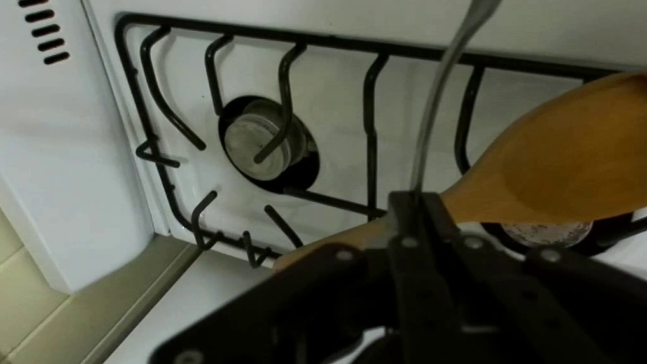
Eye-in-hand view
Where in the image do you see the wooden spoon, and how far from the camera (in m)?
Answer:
(579,154), 0.230 metres
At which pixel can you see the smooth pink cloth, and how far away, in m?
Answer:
not in frame
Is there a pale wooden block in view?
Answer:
nope
